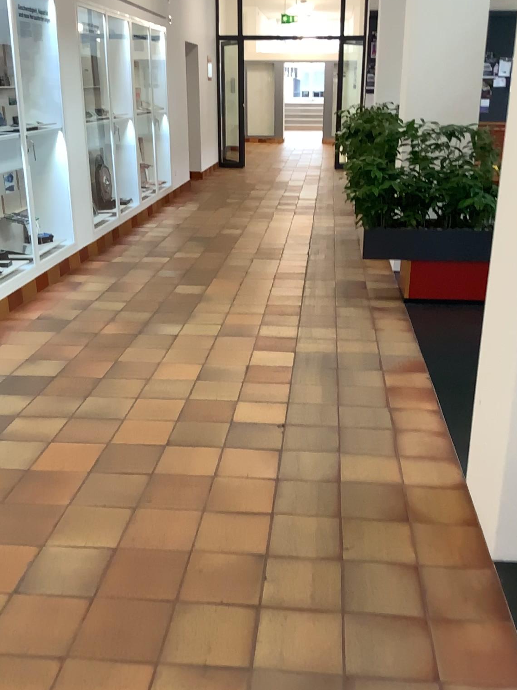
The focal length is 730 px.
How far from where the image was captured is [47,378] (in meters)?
3.97

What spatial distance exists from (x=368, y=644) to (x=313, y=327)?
2886 millimetres

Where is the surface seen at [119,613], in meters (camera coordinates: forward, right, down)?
(2.17, -0.41, 0.80)

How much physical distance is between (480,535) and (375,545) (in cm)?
36

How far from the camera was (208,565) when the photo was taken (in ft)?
7.87

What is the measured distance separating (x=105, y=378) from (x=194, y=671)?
223 cm

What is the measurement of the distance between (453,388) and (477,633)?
6.39ft

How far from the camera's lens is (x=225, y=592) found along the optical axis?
89.2 inches

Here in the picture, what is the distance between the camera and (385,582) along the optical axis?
2.32 metres

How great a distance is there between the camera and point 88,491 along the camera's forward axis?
2.84 meters

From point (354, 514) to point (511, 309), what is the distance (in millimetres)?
957

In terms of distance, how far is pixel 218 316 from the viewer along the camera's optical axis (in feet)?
16.3

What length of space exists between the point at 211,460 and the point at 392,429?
0.89 meters

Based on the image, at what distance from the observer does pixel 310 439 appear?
3275mm

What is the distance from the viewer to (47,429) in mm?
3365

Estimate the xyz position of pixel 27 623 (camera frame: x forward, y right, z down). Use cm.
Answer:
(213, -67, 81)

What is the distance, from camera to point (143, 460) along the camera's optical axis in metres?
3.08

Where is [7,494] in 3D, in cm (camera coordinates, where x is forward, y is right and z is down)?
(281, -97, 57)
